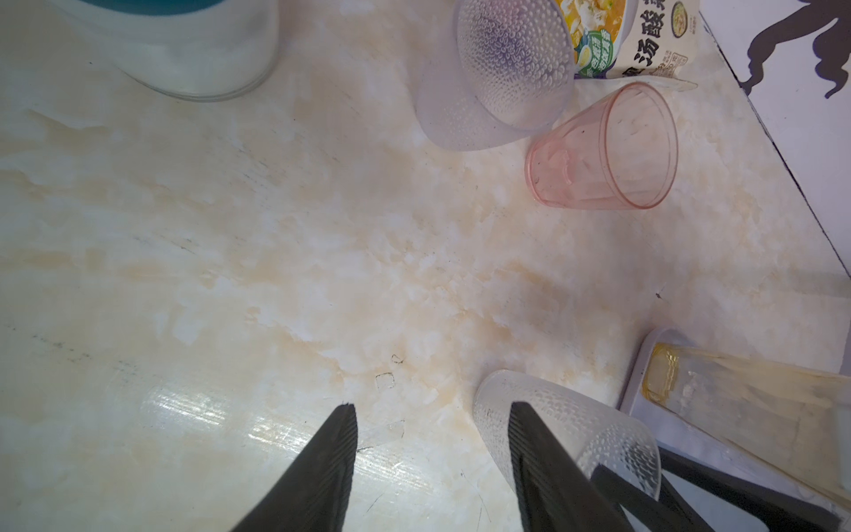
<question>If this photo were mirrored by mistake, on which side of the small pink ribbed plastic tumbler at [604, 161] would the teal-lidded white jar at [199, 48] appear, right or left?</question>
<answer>Right</answer>
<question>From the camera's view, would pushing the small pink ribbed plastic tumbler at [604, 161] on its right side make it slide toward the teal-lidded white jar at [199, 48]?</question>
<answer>Yes</answer>
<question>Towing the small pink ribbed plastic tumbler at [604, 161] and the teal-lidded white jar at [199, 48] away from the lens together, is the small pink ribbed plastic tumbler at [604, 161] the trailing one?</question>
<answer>No</answer>
